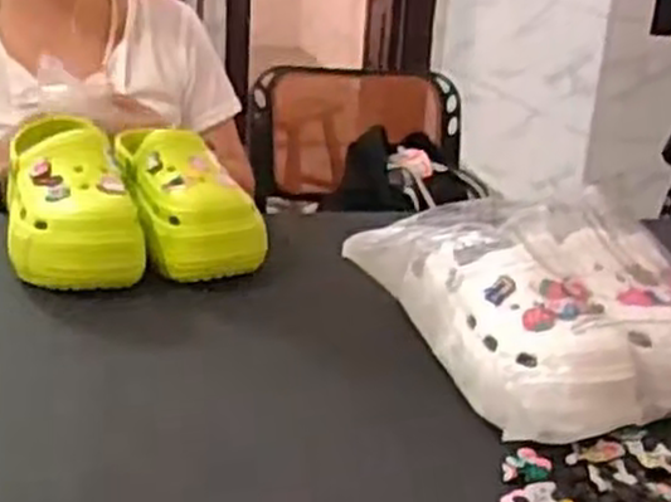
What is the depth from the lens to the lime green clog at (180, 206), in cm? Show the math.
Edges: (169, 129), (220, 279)
Real size across the view ≈ 16.5 cm
Size in pixels = sqrt((220 - 169)^2 + (279 - 129)^2) = 158 px
Focal length ≈ 960 px
Distance = focal length * real size / size in pixels = 960 * 16.5 / 158 = 100.3 cm
